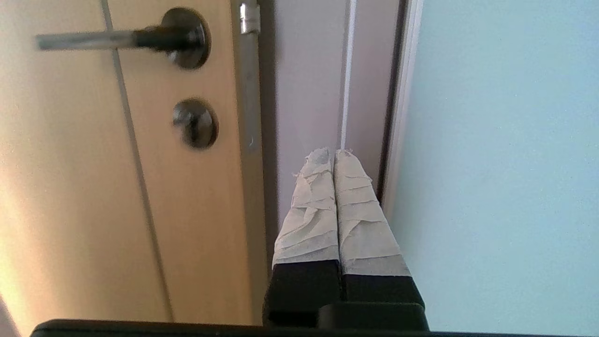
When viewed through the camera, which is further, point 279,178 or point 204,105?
point 279,178

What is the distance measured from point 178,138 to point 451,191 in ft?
1.039

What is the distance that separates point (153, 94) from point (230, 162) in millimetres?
109

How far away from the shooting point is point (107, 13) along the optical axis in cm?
29.6

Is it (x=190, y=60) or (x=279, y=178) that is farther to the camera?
(x=279, y=178)

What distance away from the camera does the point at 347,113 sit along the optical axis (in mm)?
354

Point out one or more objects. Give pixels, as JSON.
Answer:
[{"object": "shut sliding wardrobe door", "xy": [309, 81]}]

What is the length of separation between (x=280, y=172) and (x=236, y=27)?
0.646ft

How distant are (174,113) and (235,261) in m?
0.187

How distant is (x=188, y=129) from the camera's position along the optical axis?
0.301m

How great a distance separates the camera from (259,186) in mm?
349

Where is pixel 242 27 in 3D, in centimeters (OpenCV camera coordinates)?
(-5.2, -12.8, 26.8)

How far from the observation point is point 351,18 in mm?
307

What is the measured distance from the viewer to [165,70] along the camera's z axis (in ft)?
0.977

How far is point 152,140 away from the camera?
1.107 feet

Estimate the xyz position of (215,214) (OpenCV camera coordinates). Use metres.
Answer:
(-0.098, 0.048, 0.346)

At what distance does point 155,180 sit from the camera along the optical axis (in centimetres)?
36.0
